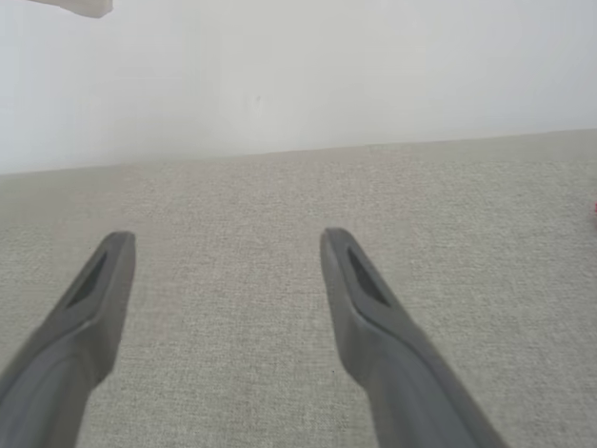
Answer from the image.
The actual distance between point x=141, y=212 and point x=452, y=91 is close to 37.6 cm.
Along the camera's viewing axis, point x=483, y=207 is 31.6 cm out.
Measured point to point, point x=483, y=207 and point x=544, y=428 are 15.6 cm apart.
